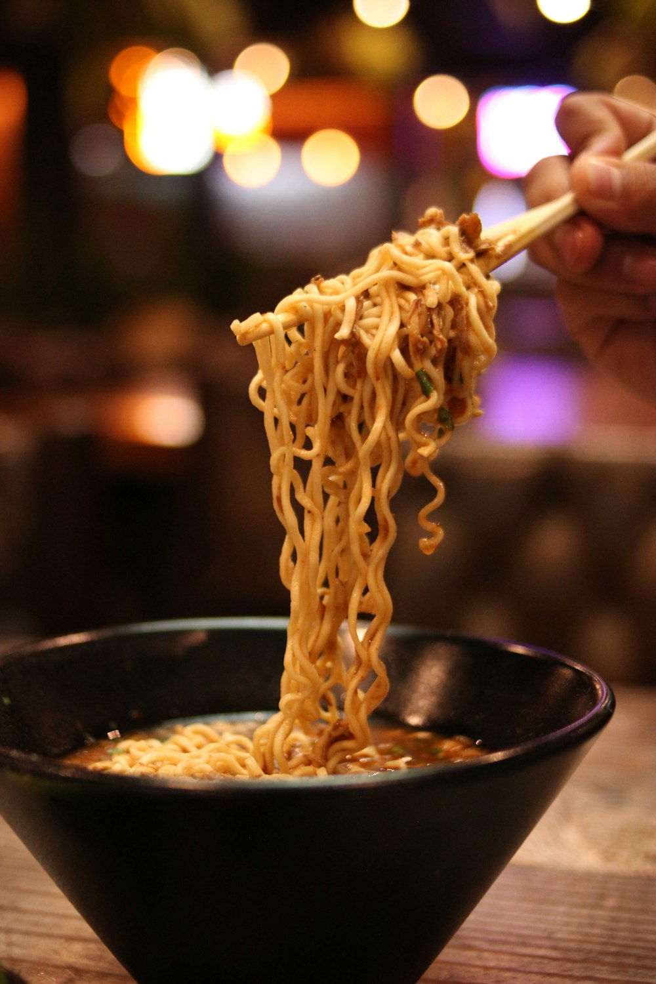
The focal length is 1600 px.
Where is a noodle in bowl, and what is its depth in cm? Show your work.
Position in the image: (346, 476)
Edges: (260, 775), (433, 208)
Span in the image = √((433 - 260)² + (775 - 208)²) = 593 px
True span ≈ 19.0 cm
Depth = focal length × true span / span in the image = 1600 × 19.0 / 593 = 51.3 cm
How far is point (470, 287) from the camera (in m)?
0.517
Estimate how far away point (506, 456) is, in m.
0.713
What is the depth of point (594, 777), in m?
0.540
